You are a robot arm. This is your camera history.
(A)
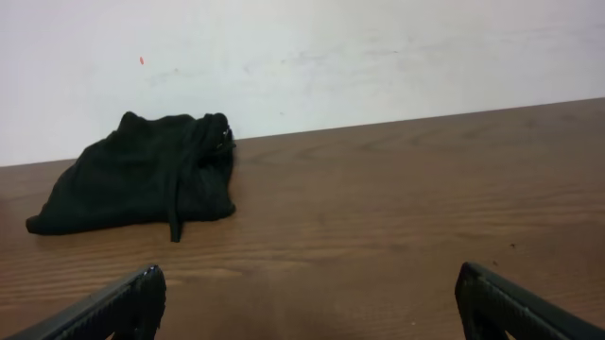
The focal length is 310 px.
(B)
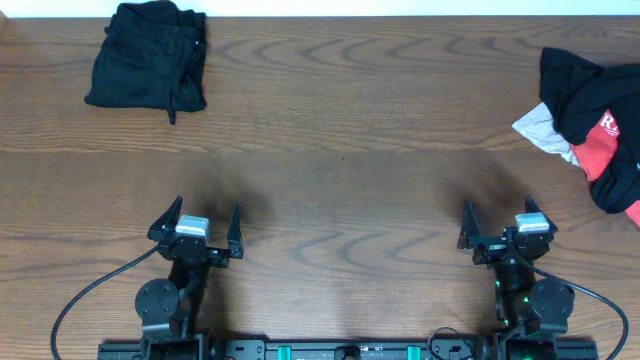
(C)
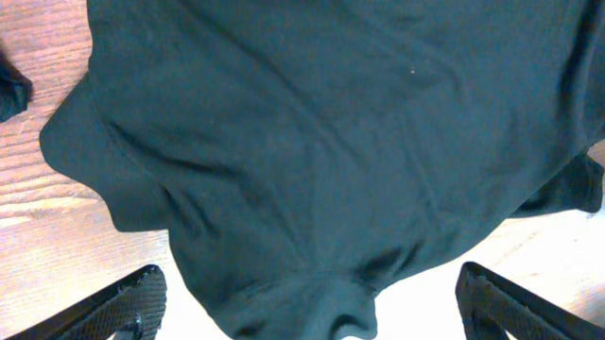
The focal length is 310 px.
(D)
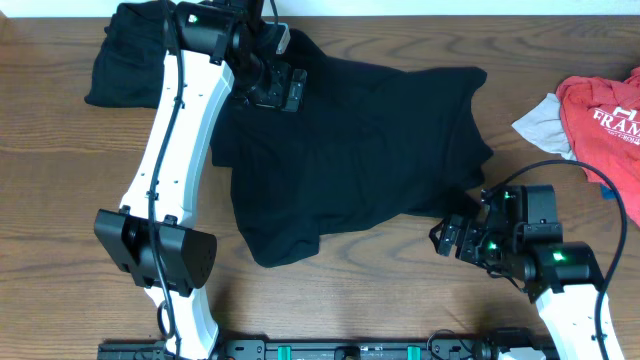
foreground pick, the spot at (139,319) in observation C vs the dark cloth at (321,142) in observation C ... the spot at (139,319) in observation C
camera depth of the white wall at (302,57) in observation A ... 21.9 inches
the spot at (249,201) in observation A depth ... 16.8 inches
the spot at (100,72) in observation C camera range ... 10.6 inches
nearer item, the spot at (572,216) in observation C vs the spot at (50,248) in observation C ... the spot at (50,248) in observation C
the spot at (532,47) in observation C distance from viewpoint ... 13.2 inches
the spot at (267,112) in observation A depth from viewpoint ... 23.5 inches
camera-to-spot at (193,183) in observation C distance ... 11.9 inches
